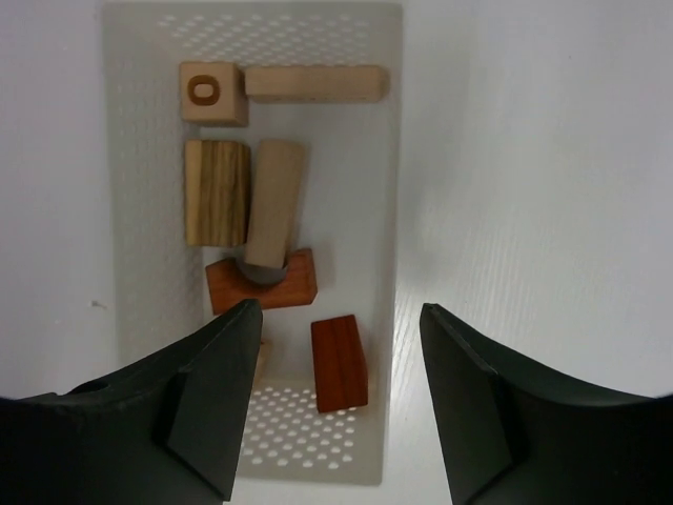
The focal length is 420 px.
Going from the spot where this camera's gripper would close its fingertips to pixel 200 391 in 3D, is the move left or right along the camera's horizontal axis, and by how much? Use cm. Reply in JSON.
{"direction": "left", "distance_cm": 3.0}

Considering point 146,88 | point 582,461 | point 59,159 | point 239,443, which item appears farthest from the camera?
point 59,159

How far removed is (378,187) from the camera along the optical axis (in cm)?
25.6

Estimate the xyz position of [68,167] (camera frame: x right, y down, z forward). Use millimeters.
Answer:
(-175, -57, 259)

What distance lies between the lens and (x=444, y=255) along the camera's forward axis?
0.852 ft

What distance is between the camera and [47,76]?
252 mm

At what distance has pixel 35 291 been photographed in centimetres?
27.2

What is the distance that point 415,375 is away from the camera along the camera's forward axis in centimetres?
27.1

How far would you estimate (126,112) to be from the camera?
0.594ft

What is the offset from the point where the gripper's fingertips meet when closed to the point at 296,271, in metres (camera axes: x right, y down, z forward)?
(-0.025, -0.013, 0.090)

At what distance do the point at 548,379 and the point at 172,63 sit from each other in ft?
0.721

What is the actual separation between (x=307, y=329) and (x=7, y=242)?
205mm

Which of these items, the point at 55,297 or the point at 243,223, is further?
the point at 55,297

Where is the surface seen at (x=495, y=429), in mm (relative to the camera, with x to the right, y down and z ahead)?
(30, 34, 81)

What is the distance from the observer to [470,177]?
0.252 metres

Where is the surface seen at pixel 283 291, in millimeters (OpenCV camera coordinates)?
(-35, 20, 238)

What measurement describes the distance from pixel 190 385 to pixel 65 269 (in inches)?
9.34

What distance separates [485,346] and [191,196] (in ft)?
0.589

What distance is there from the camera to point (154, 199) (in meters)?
0.205

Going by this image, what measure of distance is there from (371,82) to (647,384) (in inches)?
10.07

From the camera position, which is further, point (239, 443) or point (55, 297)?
point (55, 297)

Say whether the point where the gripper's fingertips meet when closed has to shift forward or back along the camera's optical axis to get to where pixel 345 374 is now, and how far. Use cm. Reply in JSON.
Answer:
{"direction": "forward", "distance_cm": 9.2}

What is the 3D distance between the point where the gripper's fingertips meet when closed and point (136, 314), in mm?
114

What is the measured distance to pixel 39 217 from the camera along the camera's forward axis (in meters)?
0.265

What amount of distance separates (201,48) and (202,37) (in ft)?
0.042

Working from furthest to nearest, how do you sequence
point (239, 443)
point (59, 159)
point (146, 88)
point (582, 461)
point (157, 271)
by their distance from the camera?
point (59, 159) → point (157, 271) → point (146, 88) → point (239, 443) → point (582, 461)

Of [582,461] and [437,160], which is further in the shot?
[437,160]
